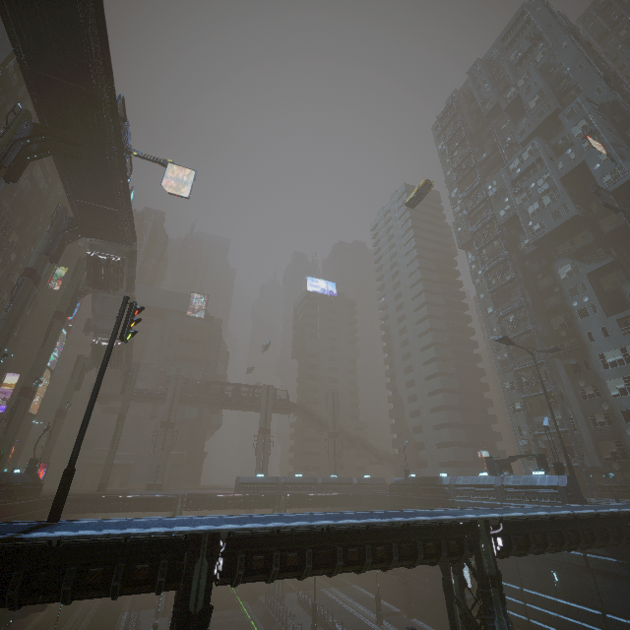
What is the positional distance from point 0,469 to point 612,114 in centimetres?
7843

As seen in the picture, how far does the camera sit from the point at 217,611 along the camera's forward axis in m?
39.8

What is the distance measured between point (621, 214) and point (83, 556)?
50.6m

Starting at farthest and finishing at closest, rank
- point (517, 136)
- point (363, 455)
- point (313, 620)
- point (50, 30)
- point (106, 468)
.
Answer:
1. point (363, 455)
2. point (517, 136)
3. point (106, 468)
4. point (313, 620)
5. point (50, 30)

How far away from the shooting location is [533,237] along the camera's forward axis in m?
42.4

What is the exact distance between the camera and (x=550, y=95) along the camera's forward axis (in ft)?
149

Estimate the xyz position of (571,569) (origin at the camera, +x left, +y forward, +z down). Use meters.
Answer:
(-18.76, 23.05, 18.62)

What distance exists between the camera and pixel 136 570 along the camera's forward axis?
1045 centimetres

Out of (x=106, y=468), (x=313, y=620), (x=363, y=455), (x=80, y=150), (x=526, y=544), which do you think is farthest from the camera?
(x=363, y=455)

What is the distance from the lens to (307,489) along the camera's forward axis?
46.0 m

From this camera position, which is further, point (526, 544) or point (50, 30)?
point (50, 30)

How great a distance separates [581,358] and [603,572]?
76.5 feet

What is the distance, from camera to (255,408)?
61688 millimetres

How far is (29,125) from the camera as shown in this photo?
2420cm

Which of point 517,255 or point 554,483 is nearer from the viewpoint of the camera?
point 554,483

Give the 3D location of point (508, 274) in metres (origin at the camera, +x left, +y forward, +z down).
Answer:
(-28.71, 46.75, -6.06)

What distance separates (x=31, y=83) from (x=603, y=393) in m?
58.7

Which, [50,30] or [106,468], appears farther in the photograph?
[106,468]

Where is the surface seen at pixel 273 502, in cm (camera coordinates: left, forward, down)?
(583, 4388, 2612)

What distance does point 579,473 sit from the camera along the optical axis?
3538 cm

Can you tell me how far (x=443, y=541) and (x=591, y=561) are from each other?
648 inches

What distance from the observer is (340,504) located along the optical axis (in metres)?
47.4

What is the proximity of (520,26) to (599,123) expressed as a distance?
33195mm
